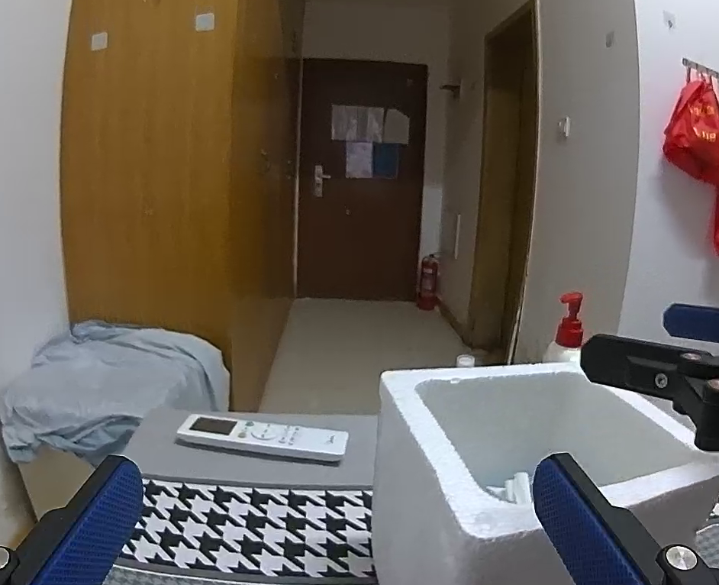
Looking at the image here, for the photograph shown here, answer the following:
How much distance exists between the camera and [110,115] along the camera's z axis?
48.04 inches

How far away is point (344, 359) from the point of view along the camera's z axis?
270.1 cm

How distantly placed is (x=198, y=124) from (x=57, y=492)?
109.3 cm

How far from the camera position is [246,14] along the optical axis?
4.253 feet

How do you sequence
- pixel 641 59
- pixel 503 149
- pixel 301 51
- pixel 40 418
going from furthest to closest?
1. pixel 301 51
2. pixel 503 149
3. pixel 641 59
4. pixel 40 418

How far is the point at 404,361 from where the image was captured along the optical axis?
2720 mm

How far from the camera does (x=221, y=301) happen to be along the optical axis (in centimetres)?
138.8

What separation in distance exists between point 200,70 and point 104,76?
32.0cm

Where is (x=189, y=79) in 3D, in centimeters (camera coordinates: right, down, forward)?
(-48.9, -63.2, 121.8)

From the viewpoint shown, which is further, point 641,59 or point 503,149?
point 503,149

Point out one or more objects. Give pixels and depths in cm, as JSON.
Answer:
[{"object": "pale blue cloth", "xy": [105, 385], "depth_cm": 106.8}, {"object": "dark door", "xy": [361, 179], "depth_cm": 374.8}, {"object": "wooden wardrobe", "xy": [174, 95], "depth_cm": 122.5}, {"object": "white remote control", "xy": [263, 438], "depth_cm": 47.5}]

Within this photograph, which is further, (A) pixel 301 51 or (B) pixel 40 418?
(A) pixel 301 51

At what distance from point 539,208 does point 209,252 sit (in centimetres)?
144.0

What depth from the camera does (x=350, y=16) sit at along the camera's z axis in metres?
3.417

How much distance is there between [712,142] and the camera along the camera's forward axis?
1.099 metres

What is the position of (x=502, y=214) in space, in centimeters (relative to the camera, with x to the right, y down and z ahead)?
(87.0, -47.5, 274.7)

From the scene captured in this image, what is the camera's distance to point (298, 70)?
3.282 metres

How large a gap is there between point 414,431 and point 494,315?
278.6 centimetres
